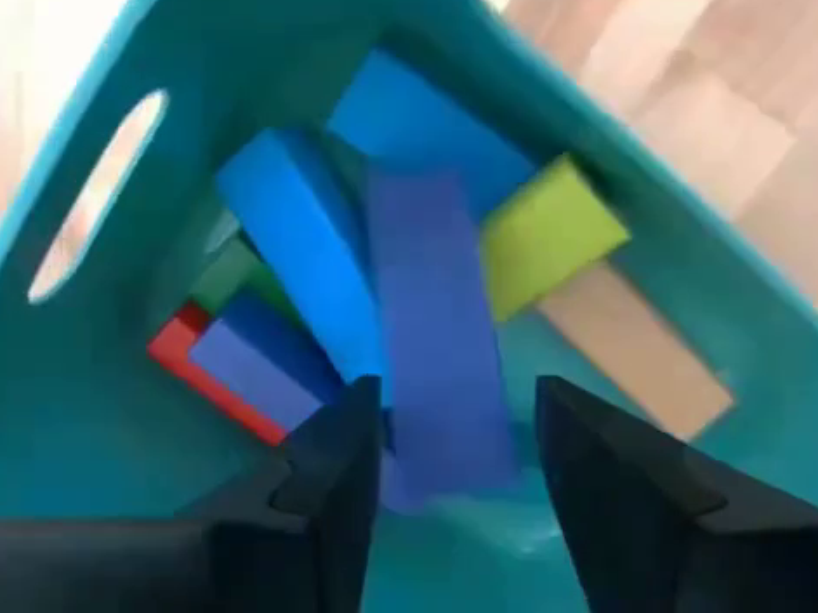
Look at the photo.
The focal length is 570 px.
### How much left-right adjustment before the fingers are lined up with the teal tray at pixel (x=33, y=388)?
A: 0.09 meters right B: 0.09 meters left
B

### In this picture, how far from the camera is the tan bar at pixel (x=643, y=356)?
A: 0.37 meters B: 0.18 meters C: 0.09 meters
B

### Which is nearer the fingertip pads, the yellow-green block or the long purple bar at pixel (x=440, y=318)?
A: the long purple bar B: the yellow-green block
A

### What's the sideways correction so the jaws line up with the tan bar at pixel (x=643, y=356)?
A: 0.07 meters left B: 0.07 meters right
B

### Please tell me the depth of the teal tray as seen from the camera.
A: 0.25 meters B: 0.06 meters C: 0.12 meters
C

